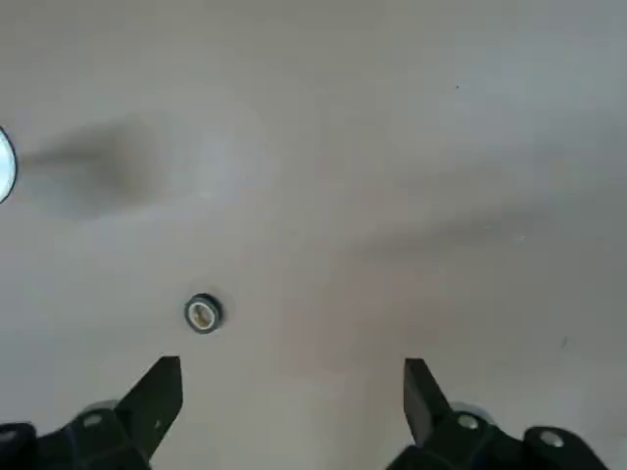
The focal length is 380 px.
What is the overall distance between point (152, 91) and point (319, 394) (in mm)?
488

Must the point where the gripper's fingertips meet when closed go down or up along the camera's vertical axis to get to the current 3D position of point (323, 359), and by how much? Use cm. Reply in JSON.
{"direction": "down", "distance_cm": 12.6}

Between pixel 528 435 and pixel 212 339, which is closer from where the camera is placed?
pixel 528 435

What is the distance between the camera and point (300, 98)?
1.622 ft

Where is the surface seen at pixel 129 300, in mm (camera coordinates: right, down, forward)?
(-271, 87, 553)

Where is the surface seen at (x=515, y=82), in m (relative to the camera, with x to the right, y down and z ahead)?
(0.257, -0.203, 0.483)

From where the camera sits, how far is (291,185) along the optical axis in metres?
0.516

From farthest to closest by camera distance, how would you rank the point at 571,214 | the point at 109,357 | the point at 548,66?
the point at 109,357
the point at 571,214
the point at 548,66

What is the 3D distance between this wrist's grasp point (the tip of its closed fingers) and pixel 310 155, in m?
0.388

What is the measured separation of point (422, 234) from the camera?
1.717ft

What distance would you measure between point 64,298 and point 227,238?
0.867 feet

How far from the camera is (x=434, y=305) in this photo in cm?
54.1

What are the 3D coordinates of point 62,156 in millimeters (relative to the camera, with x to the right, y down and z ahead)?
(-348, -116, 517)

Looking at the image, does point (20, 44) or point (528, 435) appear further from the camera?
point (20, 44)

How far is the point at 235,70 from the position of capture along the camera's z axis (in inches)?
19.29

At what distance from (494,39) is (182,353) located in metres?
0.605

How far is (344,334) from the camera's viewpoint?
55.3 cm

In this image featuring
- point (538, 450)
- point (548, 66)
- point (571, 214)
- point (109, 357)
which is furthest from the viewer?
point (109, 357)

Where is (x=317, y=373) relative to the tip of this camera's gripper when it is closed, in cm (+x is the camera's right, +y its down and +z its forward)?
(1.2, 14.8, 40.9)

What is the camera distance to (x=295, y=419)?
1.904 ft

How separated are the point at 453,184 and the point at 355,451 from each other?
430 millimetres

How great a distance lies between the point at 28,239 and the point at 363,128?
49.9cm

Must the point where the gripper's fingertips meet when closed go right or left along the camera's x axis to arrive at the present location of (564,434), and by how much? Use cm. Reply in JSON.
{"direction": "right", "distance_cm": 6.8}

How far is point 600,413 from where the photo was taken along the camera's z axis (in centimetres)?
56.6

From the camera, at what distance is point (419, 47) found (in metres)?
0.479

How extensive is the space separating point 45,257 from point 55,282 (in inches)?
1.55

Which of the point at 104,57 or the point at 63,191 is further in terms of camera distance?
the point at 63,191
